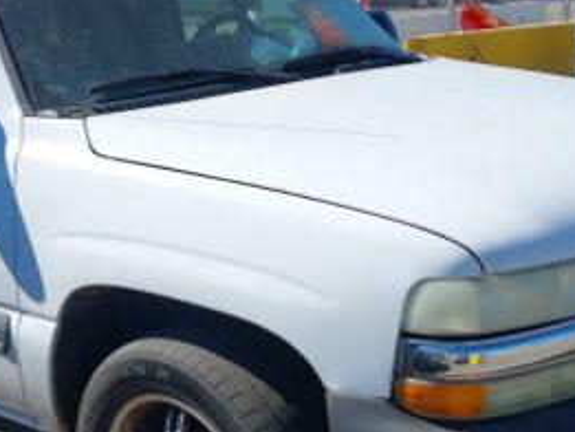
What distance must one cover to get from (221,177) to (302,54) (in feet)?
3.98

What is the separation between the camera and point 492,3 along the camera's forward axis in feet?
135

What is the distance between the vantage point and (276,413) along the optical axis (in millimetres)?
2674

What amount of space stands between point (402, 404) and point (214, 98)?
1.19 metres

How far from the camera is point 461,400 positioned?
8.14 ft

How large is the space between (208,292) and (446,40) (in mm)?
9990

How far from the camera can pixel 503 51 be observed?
44.2 ft

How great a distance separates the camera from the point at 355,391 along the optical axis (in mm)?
2521

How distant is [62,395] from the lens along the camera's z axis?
3.22 m

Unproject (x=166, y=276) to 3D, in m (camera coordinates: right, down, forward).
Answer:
(-0.29, 0.15, 2.81)

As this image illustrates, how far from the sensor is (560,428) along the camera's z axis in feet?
8.27

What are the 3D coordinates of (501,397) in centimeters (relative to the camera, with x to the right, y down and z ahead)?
(45, 39, 251)

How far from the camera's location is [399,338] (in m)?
2.47

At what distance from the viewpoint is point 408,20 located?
30076 mm

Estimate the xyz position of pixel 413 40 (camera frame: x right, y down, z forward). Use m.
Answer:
(1.14, -1.60, 11.07)

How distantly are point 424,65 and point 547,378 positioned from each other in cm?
171
